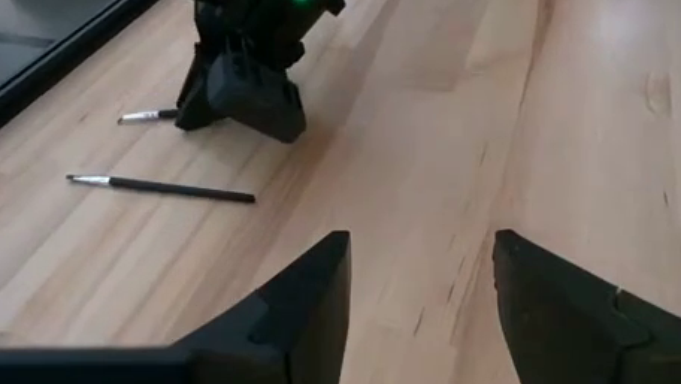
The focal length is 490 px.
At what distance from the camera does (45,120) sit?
15.74 inches

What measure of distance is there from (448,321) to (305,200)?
4.44 inches

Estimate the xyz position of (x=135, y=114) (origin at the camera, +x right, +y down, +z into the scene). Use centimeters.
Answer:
(-15.8, -6.0, 38.4)

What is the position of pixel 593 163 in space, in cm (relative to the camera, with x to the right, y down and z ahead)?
(14.8, -1.6, 27.0)

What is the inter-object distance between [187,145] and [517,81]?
236mm

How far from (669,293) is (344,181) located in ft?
0.59

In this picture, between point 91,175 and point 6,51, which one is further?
point 6,51

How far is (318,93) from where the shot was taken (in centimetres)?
36.0

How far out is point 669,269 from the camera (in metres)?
0.22

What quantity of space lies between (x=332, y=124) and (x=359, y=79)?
0.170 feet

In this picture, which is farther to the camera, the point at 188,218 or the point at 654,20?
the point at 654,20

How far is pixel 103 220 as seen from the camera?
12.33 inches

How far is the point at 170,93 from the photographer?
39.5 centimetres

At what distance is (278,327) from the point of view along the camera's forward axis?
2.58 inches

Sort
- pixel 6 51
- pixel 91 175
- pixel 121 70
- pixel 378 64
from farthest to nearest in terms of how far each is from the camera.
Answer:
pixel 6 51 → pixel 121 70 → pixel 378 64 → pixel 91 175

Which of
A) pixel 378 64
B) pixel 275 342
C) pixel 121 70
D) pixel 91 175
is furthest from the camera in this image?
pixel 121 70

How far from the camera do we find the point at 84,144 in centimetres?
36.9

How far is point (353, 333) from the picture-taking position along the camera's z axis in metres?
0.23

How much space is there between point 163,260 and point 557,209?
0.725ft

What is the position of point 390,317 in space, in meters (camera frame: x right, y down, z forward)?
(0.024, 0.060, 0.234)

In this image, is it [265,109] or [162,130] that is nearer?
[265,109]

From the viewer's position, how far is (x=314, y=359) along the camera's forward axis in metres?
0.07

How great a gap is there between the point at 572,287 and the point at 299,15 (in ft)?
0.85
